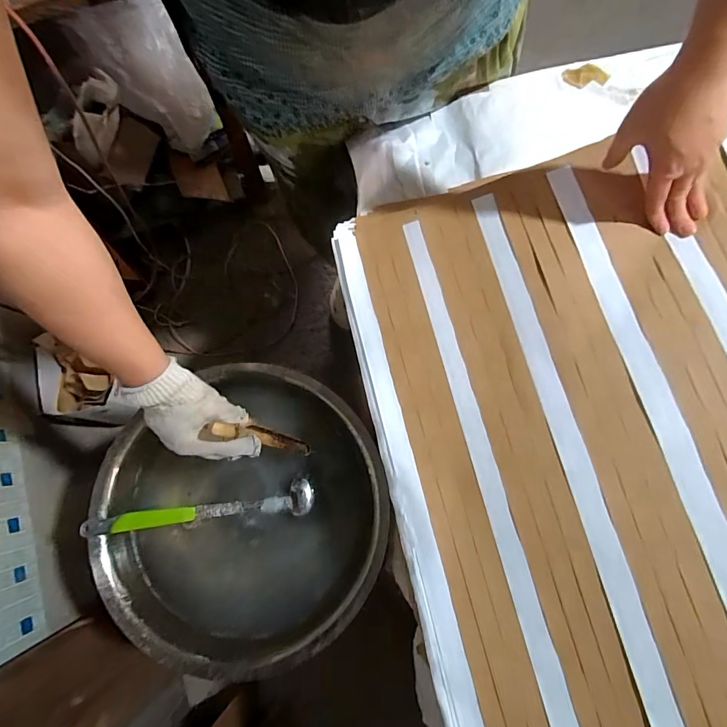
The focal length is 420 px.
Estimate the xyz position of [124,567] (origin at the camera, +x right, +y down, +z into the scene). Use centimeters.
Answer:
(-30.5, 26.0, 53.5)

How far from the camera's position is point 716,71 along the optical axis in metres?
0.314

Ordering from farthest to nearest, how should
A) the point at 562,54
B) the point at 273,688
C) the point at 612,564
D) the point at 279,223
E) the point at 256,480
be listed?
1. the point at 562,54
2. the point at 279,223
3. the point at 273,688
4. the point at 256,480
5. the point at 612,564

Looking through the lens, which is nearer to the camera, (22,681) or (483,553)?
(483,553)

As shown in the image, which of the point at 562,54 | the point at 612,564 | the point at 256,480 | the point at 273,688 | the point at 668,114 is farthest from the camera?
the point at 562,54

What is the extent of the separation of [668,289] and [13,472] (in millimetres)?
1002

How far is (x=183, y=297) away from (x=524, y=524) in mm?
999

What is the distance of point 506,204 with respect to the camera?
48.2cm

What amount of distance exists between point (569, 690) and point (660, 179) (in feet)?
1.569

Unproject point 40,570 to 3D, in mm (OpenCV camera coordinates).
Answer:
(-555, 355, 721)

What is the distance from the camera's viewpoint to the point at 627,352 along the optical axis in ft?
1.363

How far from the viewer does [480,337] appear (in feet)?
1.525

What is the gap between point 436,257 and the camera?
492 mm

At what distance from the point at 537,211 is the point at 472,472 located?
0.972 feet

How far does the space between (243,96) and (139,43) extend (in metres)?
0.617

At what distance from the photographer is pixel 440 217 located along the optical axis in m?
0.498

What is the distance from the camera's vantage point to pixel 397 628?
55.4cm

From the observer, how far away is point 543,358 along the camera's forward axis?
1.447 ft

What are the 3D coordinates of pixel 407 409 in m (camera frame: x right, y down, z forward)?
(0.049, 0.050, 0.463)

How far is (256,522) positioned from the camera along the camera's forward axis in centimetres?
57.2

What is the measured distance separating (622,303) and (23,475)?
0.964 metres

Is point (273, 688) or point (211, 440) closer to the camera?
point (211, 440)

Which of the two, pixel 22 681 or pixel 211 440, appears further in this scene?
pixel 22 681
